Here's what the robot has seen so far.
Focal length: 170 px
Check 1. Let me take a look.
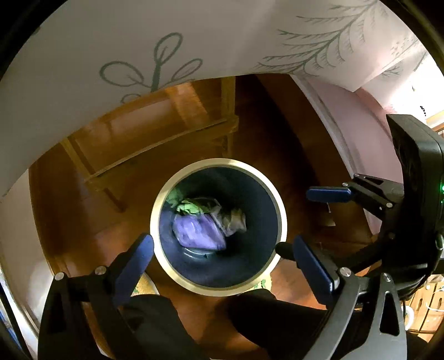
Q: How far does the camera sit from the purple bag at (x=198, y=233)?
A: 45.3 centimetres
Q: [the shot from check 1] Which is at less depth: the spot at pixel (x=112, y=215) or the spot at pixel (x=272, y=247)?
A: the spot at pixel (x=272, y=247)
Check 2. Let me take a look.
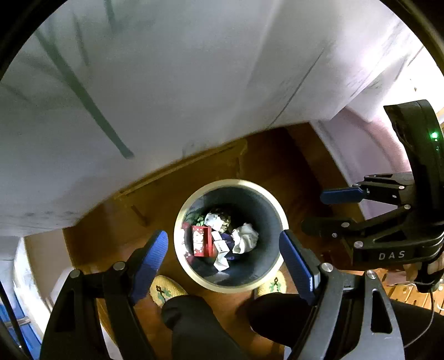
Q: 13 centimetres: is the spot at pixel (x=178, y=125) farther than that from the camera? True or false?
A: false
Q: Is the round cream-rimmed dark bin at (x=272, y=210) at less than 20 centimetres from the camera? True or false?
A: false
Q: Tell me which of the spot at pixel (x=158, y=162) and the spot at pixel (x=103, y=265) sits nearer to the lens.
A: the spot at pixel (x=158, y=162)
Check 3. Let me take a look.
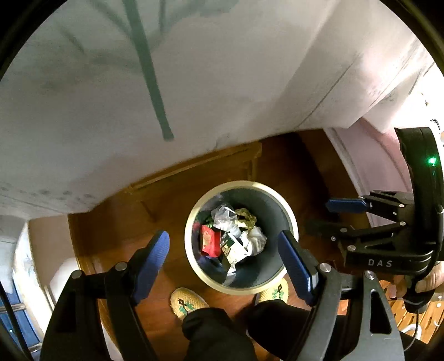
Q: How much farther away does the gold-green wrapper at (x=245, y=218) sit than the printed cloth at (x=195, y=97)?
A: 41.2 centimetres
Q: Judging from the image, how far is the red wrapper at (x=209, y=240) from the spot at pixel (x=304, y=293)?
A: 39.5 centimetres
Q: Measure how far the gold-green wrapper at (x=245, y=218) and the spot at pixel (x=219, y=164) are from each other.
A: 17.0 centimetres
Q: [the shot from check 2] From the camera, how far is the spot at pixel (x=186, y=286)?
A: 49.4 centimetres
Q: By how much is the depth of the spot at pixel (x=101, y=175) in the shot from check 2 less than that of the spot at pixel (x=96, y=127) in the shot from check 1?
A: 38.3 centimetres
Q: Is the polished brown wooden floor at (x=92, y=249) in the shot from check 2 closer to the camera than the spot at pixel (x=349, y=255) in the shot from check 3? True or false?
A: false
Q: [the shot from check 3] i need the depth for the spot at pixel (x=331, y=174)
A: 46.5 centimetres
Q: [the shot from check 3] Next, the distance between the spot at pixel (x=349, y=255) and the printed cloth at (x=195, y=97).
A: 13.5 centimetres
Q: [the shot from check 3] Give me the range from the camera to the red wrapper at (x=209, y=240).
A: 44.4 centimetres
